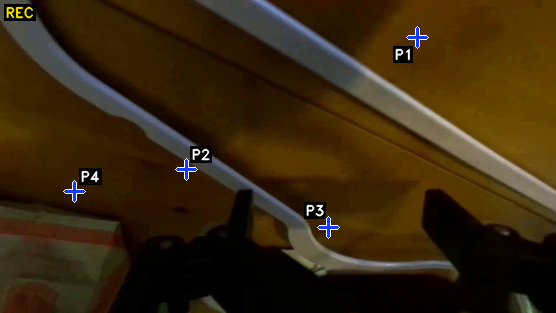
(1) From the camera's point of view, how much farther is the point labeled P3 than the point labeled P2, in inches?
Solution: The point labeled P3 is 1.7 inches farther back.
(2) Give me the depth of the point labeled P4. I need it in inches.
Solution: The camera is 7.7 inches from the point labeled P4.
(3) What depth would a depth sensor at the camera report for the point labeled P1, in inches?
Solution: It's roughly 4.0 inches from the lens.
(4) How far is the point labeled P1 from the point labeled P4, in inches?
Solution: My estimate is 8.0 inches.
